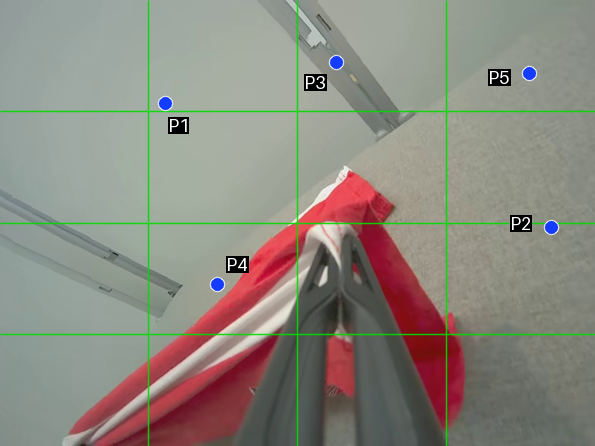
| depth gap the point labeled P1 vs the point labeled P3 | 3.7 in |
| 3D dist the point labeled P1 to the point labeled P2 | 29.4 in |
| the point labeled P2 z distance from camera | 6.2 in |
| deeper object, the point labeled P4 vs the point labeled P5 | the point labeled P4 |
